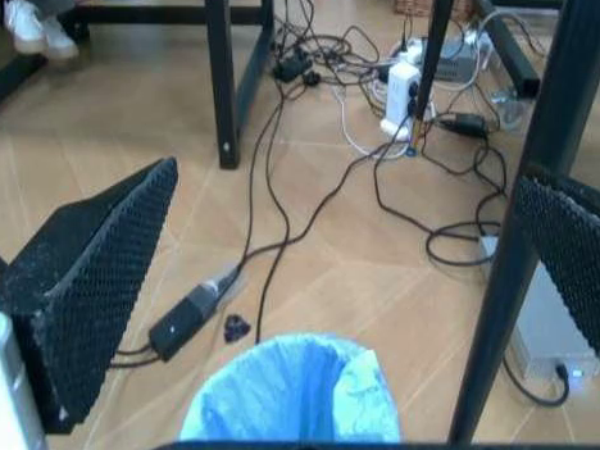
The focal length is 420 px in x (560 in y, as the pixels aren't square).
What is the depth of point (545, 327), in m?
0.765
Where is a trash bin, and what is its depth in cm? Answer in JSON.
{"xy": [299, 386], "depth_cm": 48.9}
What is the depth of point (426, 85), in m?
1.121
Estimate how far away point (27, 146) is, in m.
1.281
